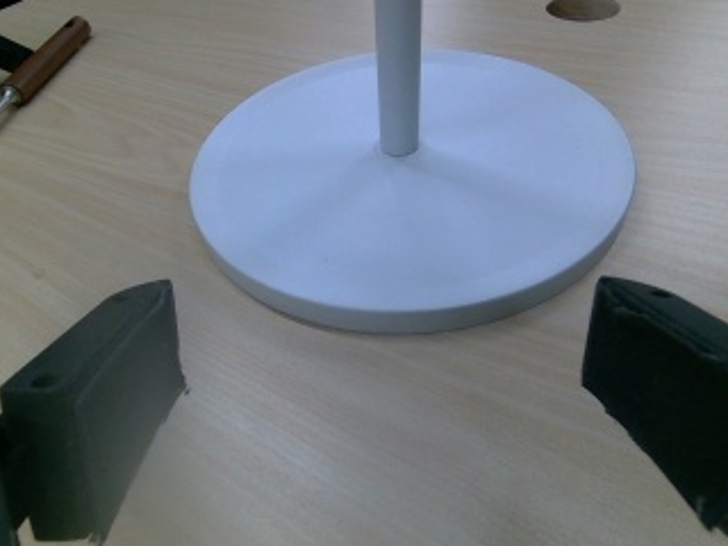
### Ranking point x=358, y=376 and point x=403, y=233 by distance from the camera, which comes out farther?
point x=403, y=233

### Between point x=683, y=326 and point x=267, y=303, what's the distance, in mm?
~144 mm

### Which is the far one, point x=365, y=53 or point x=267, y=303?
point x=365, y=53

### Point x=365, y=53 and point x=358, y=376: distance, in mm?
~255 mm

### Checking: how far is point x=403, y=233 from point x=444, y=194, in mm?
~29 mm

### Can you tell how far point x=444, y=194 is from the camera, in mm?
~214 mm

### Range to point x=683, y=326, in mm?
~77 mm

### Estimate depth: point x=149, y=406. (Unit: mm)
~80 mm

